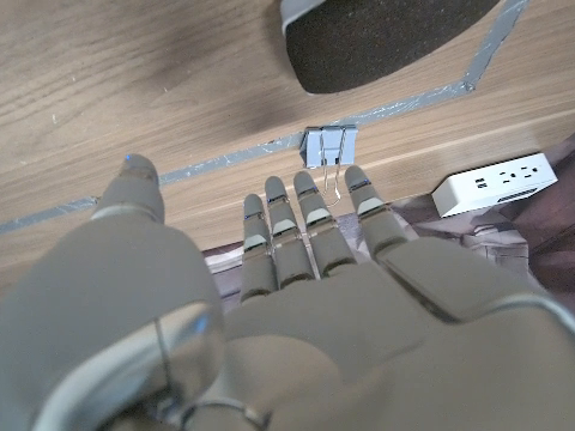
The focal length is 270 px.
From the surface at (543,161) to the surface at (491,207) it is 3.8 inches.
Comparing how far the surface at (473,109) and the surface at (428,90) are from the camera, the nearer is the surface at (428,90).
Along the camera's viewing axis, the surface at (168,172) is 10.5 inches out.
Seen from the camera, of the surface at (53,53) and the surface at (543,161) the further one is the surface at (543,161).
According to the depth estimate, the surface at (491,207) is 19.2 inches from the camera.
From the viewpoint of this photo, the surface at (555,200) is 18.7 inches away.
